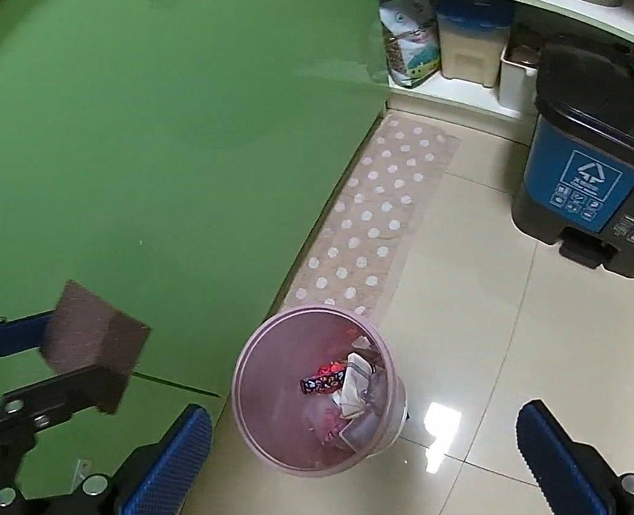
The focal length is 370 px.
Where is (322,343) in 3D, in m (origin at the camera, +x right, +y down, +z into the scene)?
(0.008, 0.130, 0.552)

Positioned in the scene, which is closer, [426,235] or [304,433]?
[304,433]

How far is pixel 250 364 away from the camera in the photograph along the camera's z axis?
1.554ft

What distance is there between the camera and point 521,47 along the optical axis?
67.1 centimetres

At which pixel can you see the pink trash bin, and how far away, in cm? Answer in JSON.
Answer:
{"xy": [317, 390], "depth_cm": 58.1}

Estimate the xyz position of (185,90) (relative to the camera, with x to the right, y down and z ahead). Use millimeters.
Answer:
(-152, -191, 375)

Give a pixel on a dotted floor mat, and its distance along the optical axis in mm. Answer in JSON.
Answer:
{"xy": [380, 215], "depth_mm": 832}

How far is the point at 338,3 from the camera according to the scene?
552 millimetres

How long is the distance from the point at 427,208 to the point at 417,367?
36.0 cm

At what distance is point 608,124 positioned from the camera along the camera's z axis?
15.08 inches

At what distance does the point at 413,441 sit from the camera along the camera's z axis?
1.985 ft

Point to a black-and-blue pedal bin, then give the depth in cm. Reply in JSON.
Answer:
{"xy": [622, 166], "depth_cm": 41.3}

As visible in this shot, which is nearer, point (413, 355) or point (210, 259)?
point (210, 259)

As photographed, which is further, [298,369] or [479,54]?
[479,54]

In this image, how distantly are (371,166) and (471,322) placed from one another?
1.468 feet

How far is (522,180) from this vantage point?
2.172 ft

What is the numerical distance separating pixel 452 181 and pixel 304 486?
2.445 ft

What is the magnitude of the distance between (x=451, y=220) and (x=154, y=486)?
2.631ft

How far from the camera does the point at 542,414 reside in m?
0.084

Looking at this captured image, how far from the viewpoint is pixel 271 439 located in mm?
450
